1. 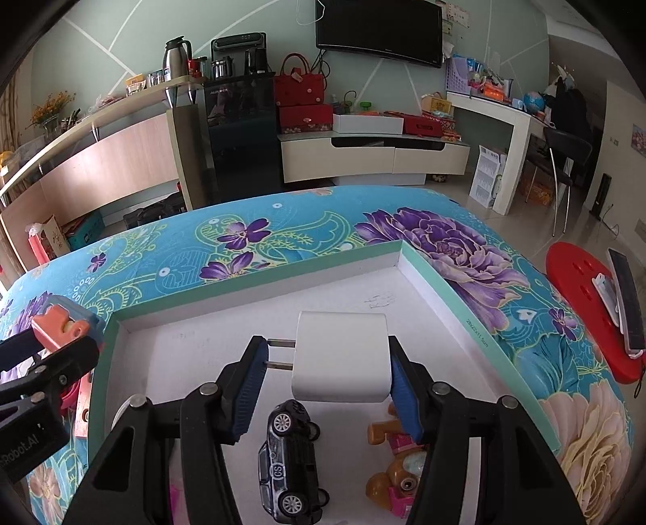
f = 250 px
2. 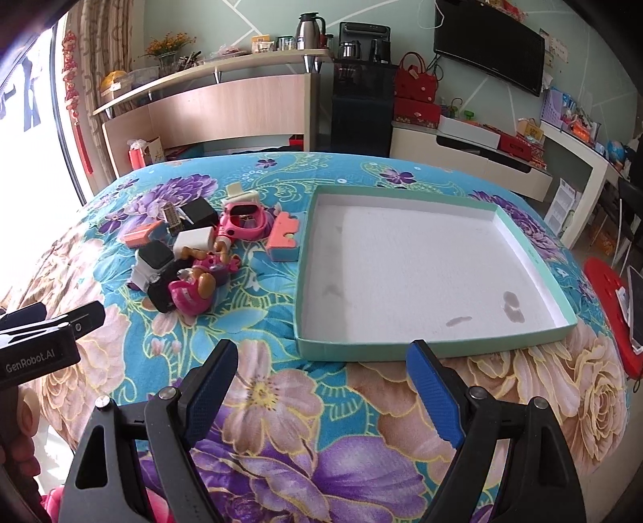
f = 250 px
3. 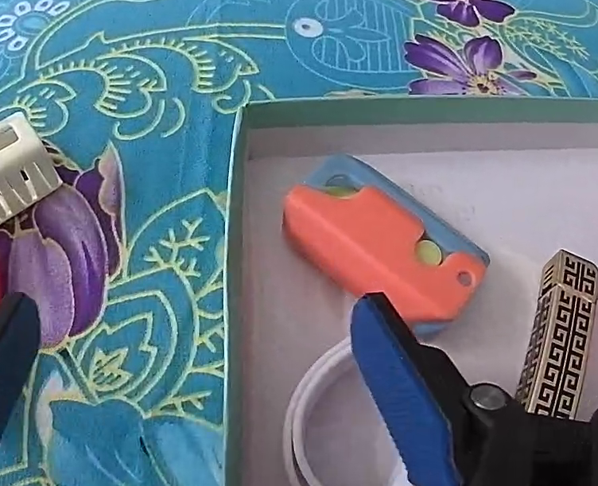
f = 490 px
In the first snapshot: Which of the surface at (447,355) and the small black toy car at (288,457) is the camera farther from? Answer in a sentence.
Comparing the small black toy car at (288,457) and the surface at (447,355), the more distant object is the surface at (447,355).
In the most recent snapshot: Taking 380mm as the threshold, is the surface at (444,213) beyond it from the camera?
No
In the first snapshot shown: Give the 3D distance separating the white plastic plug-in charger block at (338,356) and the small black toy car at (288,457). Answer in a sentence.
The actual distance between the white plastic plug-in charger block at (338,356) and the small black toy car at (288,457) is close to 58mm.
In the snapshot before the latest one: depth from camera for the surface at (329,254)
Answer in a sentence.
The surface at (329,254) appears at a camera distance of 260mm.
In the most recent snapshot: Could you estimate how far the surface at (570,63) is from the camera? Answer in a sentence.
Looking through the camera, the surface at (570,63) is about 242mm away.
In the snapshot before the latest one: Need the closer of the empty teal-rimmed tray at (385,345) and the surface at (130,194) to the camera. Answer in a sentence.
When the empty teal-rimmed tray at (385,345) and the surface at (130,194) are compared by distance to the camera, the closer is the empty teal-rimmed tray at (385,345).
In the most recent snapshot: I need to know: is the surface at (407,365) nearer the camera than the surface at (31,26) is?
Yes
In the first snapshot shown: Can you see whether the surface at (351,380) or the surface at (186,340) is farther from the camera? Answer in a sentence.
In terms of distance to the camera, between the surface at (351,380) and the surface at (186,340) the larger belongs to the surface at (186,340).
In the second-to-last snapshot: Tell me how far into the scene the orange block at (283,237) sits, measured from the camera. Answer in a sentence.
The distance from the camera to the orange block at (283,237) is 253mm.
